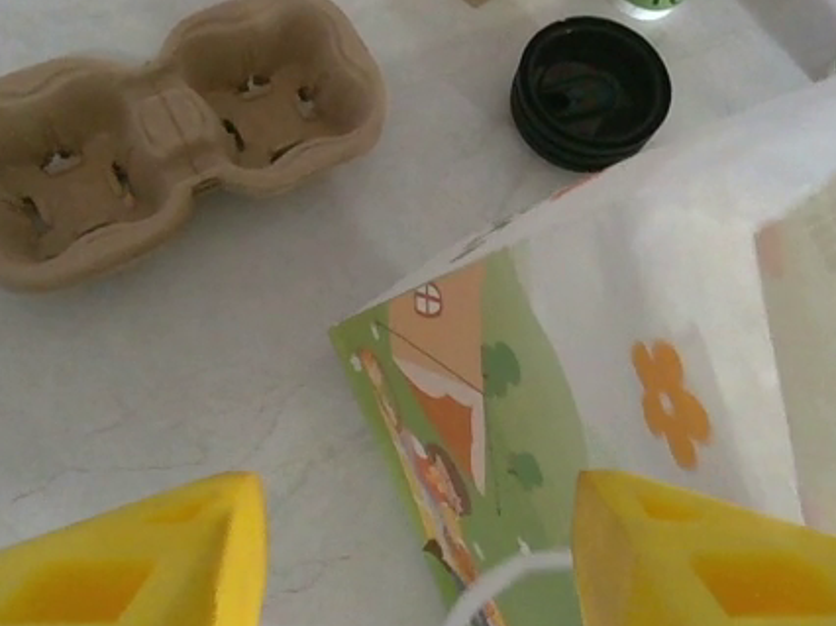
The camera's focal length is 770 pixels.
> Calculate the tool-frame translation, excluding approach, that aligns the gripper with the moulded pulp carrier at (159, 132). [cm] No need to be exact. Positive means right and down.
(-12, 5)
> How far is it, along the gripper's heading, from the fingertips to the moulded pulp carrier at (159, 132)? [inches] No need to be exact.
11
